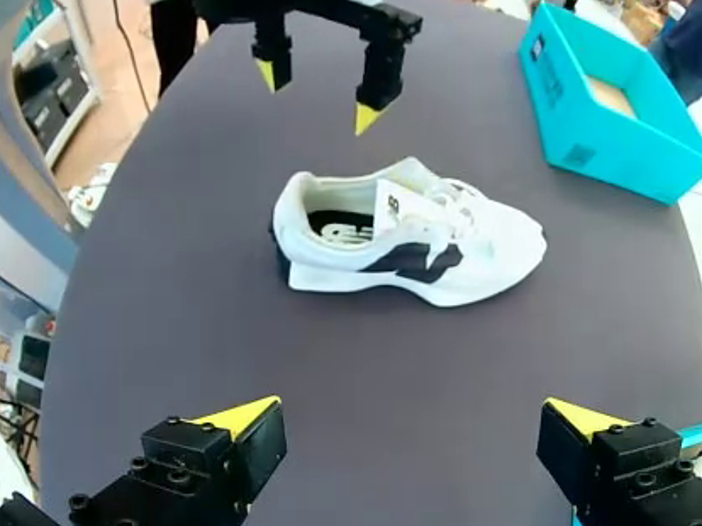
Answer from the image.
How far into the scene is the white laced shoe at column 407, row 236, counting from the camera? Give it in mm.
302 mm
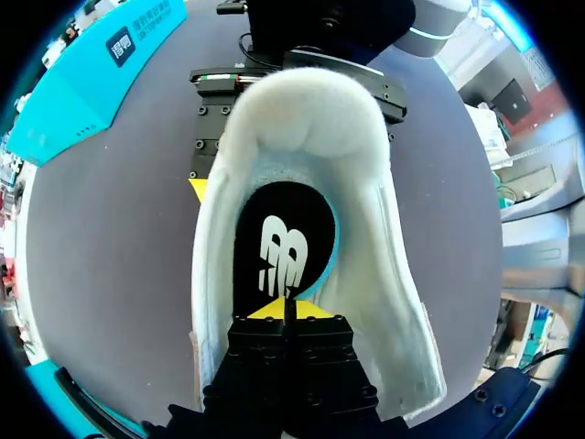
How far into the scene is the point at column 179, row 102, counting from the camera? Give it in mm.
158 mm
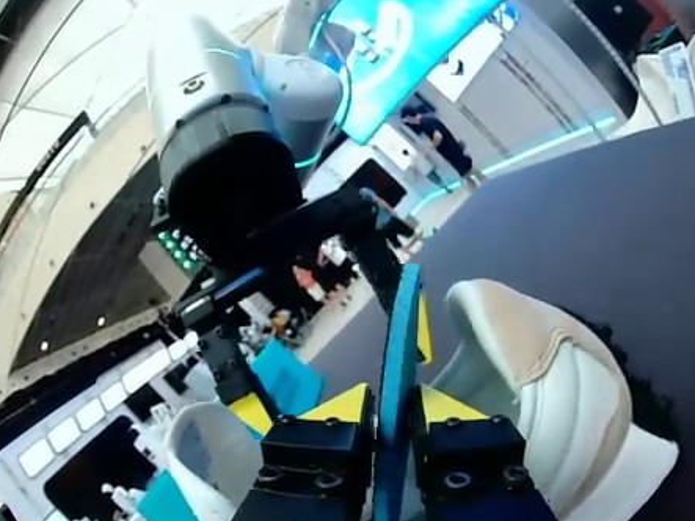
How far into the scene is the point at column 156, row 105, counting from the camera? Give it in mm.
201 mm
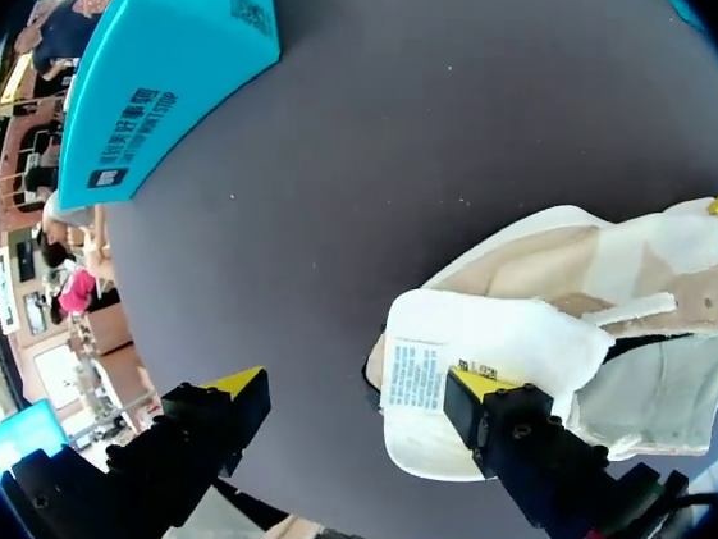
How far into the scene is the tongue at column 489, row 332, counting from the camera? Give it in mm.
89 mm
